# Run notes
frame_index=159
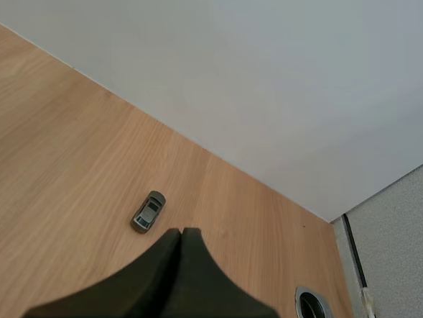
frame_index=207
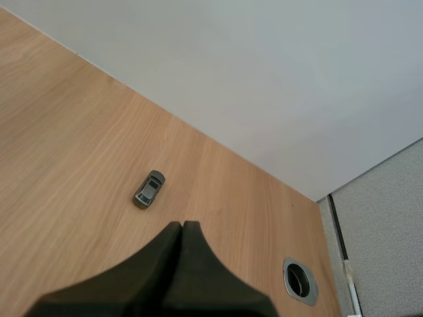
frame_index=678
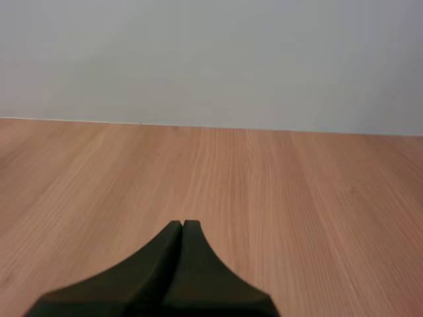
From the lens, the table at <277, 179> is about 0.354 metres away.
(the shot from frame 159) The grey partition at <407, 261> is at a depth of 0.438 metres.
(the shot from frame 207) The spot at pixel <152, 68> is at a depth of 0.454 metres.
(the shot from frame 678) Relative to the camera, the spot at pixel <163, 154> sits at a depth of 0.404 metres.
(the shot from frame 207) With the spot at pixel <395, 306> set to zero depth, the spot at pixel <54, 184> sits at -0.087 metres.
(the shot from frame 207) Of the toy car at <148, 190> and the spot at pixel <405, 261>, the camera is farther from the spot at pixel <405, 261>.
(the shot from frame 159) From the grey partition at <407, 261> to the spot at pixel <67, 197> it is 0.514 metres.
